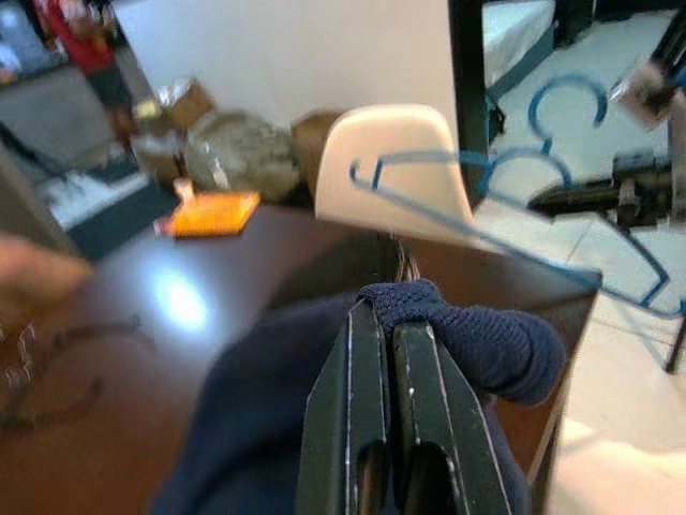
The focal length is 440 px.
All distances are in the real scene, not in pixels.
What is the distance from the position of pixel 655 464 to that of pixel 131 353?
40.73 inches

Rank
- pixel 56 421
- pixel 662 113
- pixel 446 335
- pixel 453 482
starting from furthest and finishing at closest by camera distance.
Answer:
pixel 56 421 → pixel 662 113 → pixel 446 335 → pixel 453 482

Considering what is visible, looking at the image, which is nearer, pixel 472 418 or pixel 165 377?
pixel 472 418

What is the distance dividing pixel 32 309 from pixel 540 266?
0.873m

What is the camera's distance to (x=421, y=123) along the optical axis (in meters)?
0.739

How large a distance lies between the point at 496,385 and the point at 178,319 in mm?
545

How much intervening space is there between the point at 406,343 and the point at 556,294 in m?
0.418

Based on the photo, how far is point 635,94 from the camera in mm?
315

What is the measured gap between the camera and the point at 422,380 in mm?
74

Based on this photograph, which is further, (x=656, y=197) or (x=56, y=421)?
(x=56, y=421)

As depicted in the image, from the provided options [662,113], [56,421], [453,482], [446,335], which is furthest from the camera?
[56,421]

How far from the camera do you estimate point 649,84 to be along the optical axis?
0.306m

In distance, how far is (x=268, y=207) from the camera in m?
0.770

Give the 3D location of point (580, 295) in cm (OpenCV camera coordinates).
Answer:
(23.3, 3.8, 43.5)

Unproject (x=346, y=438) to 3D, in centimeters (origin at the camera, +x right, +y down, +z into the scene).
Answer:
(0.0, 2.7, 6.5)

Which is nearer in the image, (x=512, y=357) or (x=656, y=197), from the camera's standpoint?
(x=512, y=357)

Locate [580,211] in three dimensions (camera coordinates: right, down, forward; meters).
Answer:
(0.203, -0.040, 0.379)

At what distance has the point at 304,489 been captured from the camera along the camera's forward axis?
6.3cm

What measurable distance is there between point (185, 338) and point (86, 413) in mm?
129

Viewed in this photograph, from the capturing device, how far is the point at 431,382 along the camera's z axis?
73 millimetres

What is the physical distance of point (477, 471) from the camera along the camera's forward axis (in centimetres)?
6.0

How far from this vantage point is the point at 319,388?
79mm

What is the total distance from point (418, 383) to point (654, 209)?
351mm
